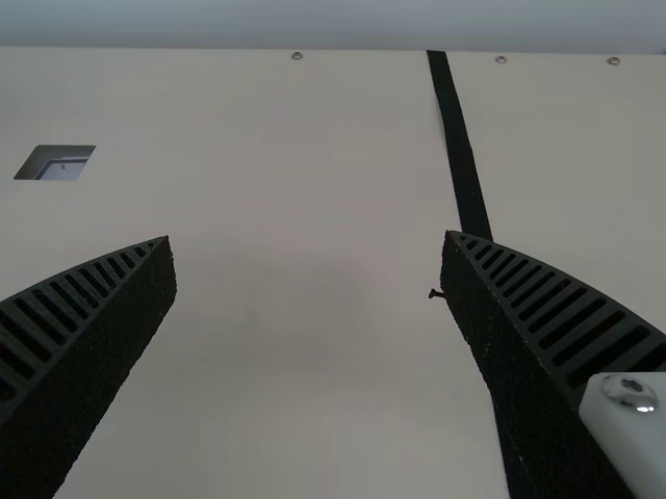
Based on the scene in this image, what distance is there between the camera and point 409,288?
309mm

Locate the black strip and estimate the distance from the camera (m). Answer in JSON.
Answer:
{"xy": [463, 167], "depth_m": 0.387}

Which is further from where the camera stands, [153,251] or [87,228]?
[87,228]

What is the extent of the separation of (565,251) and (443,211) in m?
0.10

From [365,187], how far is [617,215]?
0.22 metres

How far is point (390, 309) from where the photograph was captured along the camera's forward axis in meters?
0.30

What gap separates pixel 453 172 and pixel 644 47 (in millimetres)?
395

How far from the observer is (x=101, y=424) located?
253mm

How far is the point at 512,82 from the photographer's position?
477 millimetres

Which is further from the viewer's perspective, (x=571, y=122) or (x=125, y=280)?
(x=571, y=122)

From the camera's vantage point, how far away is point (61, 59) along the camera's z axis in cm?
52.0

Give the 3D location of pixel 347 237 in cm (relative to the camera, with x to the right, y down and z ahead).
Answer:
(1.1, -0.9, 33.9)

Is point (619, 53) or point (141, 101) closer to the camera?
point (141, 101)

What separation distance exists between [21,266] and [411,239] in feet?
1.04

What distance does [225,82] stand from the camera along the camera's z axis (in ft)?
1.58

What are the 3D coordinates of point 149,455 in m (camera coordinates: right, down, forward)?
(-0.110, 0.123, 0.241)

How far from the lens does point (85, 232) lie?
34.5 cm

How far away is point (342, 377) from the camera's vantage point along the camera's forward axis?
268 mm
